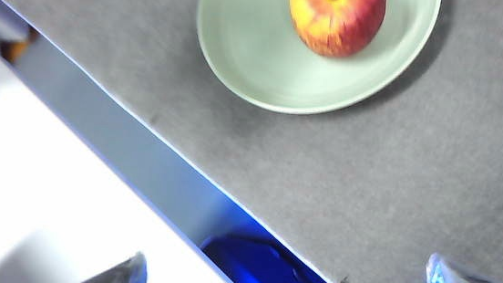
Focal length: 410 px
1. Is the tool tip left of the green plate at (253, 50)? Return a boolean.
false
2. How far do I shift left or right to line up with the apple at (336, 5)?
3.2 centimeters right
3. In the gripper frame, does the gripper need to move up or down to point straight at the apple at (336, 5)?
up
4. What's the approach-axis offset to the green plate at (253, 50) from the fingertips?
27.0 centimeters
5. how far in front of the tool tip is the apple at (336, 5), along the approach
19.4 centimeters
